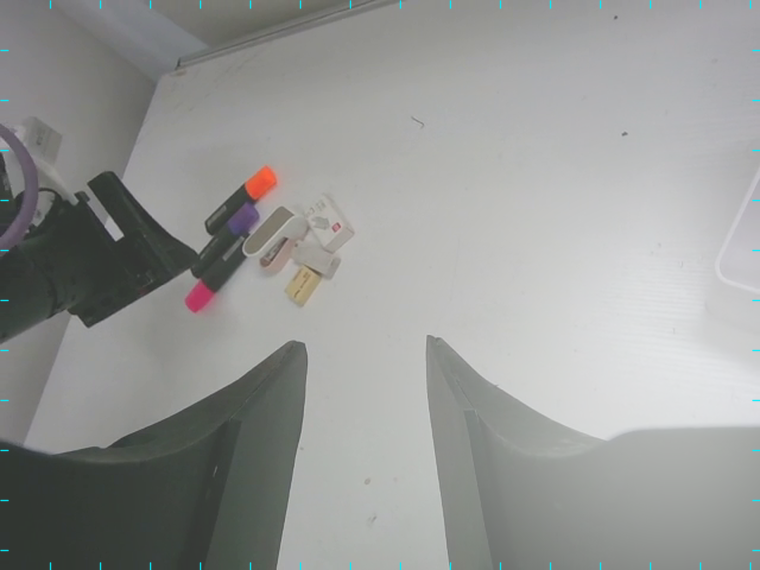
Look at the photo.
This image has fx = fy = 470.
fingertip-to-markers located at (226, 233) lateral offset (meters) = left 0.165
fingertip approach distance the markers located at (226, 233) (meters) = 0.297
